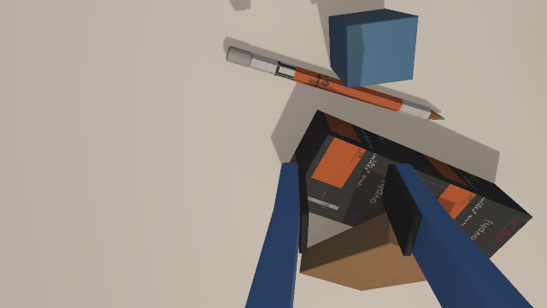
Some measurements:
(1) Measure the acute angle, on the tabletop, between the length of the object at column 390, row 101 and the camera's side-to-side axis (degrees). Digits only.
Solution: 17
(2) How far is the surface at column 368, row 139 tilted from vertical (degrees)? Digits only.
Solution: 0
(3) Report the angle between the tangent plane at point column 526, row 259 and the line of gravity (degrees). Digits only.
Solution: 90
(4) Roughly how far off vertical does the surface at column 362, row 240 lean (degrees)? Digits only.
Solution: 0
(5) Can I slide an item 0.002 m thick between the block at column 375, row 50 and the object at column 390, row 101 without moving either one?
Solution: Yes.
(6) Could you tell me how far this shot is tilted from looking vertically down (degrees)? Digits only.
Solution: 29
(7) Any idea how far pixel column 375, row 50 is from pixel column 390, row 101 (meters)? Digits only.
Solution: 0.053
